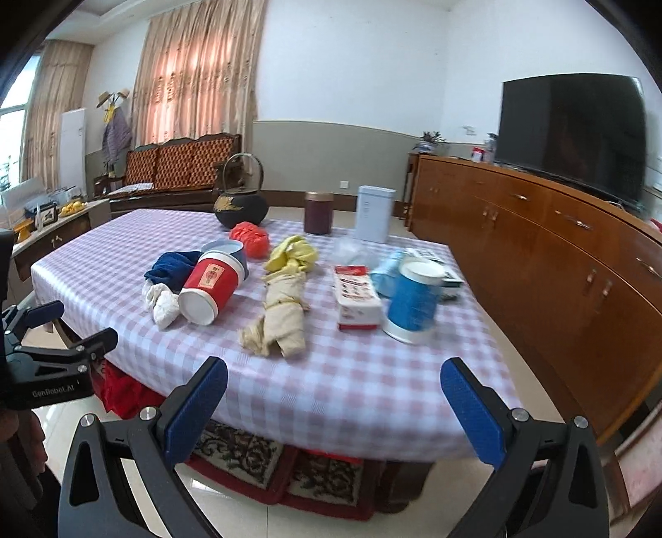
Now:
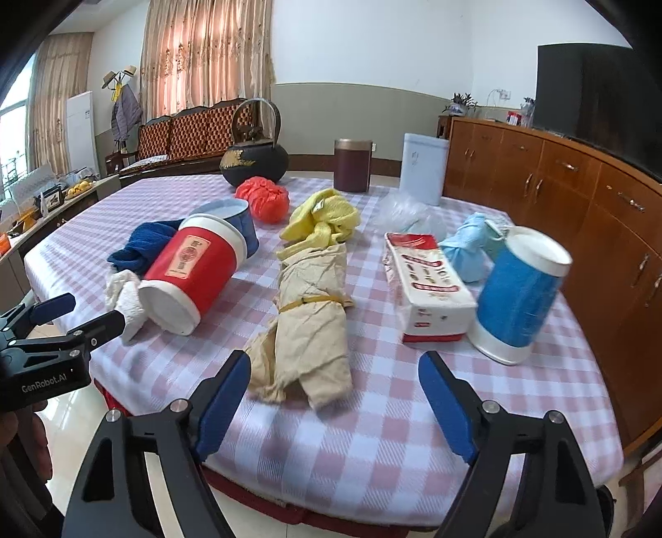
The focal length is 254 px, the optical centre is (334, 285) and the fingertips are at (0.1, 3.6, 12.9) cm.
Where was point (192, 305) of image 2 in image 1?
[215, 305]
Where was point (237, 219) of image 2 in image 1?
[236, 255]
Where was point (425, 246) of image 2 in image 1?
[359, 273]
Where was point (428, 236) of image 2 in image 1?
[362, 267]
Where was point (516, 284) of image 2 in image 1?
[405, 291]
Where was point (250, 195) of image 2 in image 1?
[242, 237]
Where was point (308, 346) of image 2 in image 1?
[281, 324]
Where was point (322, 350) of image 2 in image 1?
[289, 326]
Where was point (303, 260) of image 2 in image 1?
[279, 280]
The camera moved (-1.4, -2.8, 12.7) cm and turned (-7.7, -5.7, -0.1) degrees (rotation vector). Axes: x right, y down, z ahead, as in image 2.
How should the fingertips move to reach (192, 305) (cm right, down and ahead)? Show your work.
Match in image 1: (215, 305)
Lens distortion: noticeable, but triangulation still works here
With the camera's turn undone = (215, 305) rotated by (7.7, 5.7, 0.1) degrees = (245, 270)
Shift in x = 245 - 192 = 53 px
Pixels from centre = 245 - 334 = -89 px
Depth = (focal length · move right - pixels from centre · move ahead) / shift = (254 · (-1.4) - (-89) · 12.7) / 53 = (-355.6 - (-1130.3)) / 53 = 774.7 / 53 = 14.6 cm
Right of the camera ≈ -9.2 cm
Down from the camera ≈ 1.3 cm
Offset = (right, down, depth) - fingertips = (-9.2, 1.3, 14.6) - (0.1, 3.6, 12.9) = (-9.3, -2.3, 1.7) cm
Would the fingertips close on that exact spot? no
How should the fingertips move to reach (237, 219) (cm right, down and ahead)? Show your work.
Match in image 1: (236, 255)
Lens distortion: small
With the camera's turn undone = (236, 255) rotated by (7.7, 5.7, 0.1) degrees = (262, 221)
Shift in x = 262 - 237 = 25 px
Pixels from centre = 262 - 334 = -72 px
Depth = (focal length · move right - pixels from centre · move ahead) / shift = (254 · (-1.4) - (-72) · 12.7) / 25 = (-355.6 - (-914.4)) / 25 = 558.8 / 25 = 22.4 cm
Right of the camera ≈ -9.2 cm
Down from the camera ≈ -6.3 cm
Offset = (right, down, depth) - fingertips = (-9.2, -6.3, 22.4) - (0.1, 3.6, 12.9) = (-9.3, -9.9, 9.5) cm
Would the fingertips close on that exact spot? no
